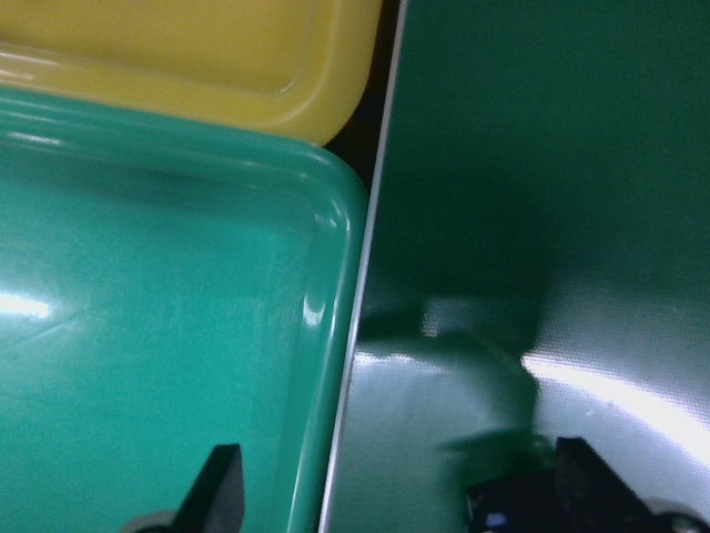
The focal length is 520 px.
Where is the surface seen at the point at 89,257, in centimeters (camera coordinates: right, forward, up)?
(-10.5, 20.2, 0.4)

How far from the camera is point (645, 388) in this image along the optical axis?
14.5cm

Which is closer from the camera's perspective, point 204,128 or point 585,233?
point 585,233

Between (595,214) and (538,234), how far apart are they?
0.015 m

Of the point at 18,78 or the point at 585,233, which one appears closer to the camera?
the point at 585,233

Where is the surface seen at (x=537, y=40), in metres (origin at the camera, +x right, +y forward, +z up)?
(0.043, 0.123, 0.055)

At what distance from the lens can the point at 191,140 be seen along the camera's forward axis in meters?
0.166

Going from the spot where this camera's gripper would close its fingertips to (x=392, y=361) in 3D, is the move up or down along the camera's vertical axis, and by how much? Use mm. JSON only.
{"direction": "up", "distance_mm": 32}

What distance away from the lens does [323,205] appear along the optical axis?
0.176 metres

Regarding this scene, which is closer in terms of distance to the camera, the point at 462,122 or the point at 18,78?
the point at 462,122

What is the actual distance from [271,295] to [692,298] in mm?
142

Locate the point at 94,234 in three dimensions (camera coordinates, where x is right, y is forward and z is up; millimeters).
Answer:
(-101, 199, 13)

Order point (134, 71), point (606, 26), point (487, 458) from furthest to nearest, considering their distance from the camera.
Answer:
1. point (134, 71)
2. point (487, 458)
3. point (606, 26)

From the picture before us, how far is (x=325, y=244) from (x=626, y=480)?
0.396 feet

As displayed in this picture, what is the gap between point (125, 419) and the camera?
221 mm

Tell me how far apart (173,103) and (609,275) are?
146 millimetres

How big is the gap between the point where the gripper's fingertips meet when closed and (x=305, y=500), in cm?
7.3

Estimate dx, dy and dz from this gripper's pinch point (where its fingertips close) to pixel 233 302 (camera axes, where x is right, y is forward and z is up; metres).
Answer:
(-0.062, 0.046, 0.044)

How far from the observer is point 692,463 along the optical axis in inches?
5.91

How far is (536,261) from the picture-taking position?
137mm

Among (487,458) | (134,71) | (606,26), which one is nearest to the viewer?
(606,26)

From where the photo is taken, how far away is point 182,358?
213 millimetres

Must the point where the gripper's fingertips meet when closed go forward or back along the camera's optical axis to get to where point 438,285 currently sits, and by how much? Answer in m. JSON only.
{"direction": "back", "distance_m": 0.022}

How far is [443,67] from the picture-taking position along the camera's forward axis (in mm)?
125

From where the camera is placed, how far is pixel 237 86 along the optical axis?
186 millimetres

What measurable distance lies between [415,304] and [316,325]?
0.219 feet
